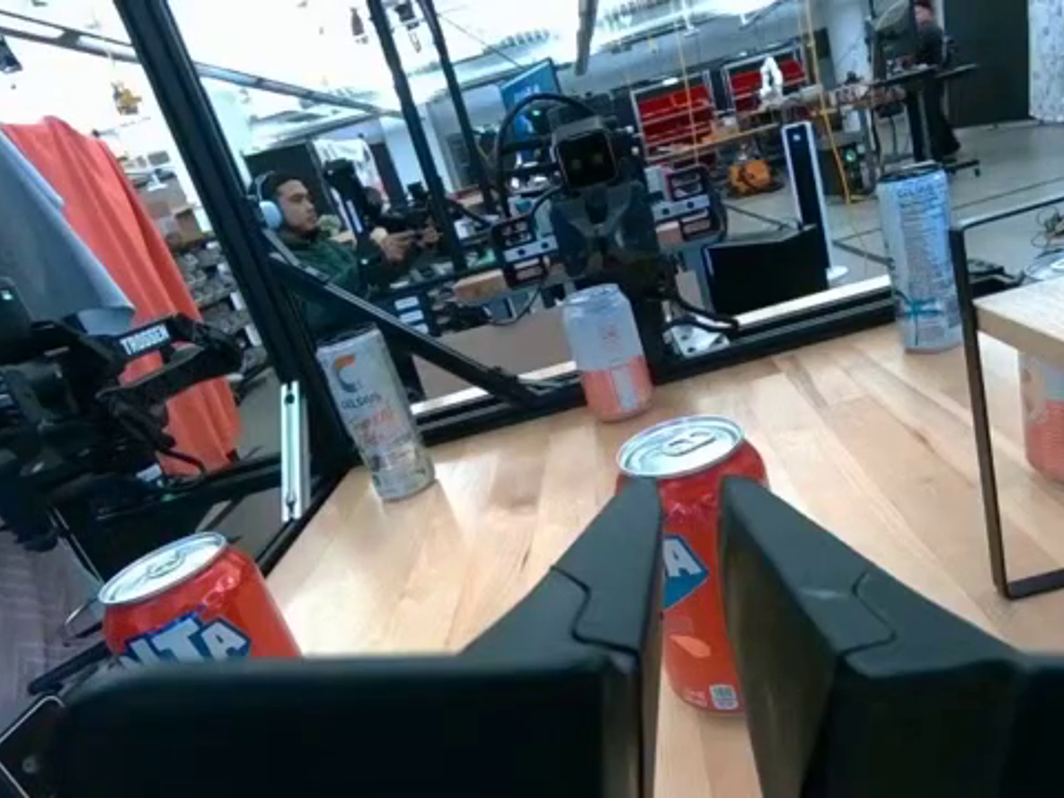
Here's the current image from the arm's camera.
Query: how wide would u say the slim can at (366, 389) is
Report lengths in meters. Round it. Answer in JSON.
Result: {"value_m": 0.06}
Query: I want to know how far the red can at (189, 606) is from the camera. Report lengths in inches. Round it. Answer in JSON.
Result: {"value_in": 12}
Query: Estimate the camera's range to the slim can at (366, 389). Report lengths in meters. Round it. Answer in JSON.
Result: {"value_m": 0.63}
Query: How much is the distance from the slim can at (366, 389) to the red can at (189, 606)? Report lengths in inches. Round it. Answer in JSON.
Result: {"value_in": 13}
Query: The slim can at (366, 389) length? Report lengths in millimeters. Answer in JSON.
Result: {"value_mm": 152}
